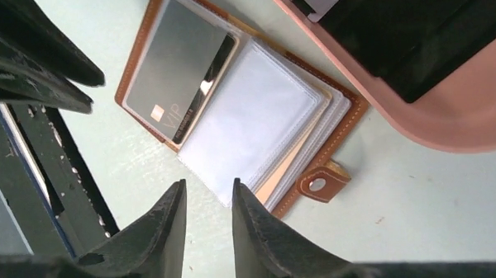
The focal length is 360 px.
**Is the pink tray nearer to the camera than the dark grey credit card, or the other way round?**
Going with the pink tray.

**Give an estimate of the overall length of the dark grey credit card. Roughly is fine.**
Probably 8 cm.

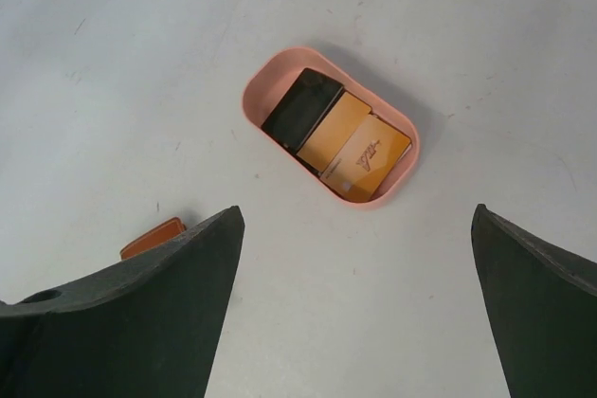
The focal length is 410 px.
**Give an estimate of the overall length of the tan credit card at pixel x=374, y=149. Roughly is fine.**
Probably 9 cm.

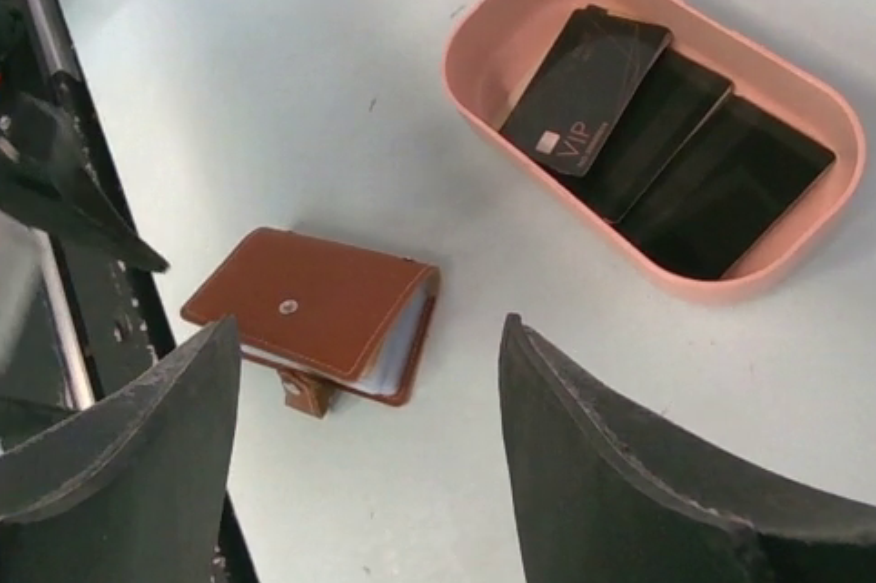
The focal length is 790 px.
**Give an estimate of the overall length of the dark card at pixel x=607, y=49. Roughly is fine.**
Probably 8 cm.

